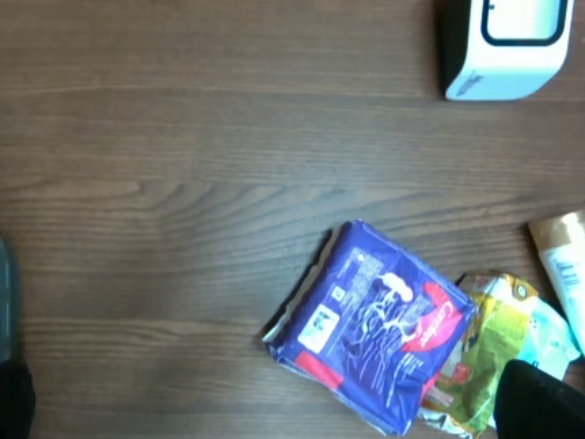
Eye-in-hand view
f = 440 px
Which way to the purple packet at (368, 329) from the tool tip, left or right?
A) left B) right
B
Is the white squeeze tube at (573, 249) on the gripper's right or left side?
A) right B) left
A
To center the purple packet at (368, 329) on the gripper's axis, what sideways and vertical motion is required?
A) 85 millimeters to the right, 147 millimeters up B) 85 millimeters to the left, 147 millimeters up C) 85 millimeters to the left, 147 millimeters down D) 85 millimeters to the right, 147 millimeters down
D
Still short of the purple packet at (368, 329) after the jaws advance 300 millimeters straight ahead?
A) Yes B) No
B
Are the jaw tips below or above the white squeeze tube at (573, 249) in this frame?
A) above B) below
B
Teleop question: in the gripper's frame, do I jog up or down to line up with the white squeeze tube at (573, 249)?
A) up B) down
B
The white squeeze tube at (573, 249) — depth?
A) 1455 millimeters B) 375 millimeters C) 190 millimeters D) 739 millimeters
B
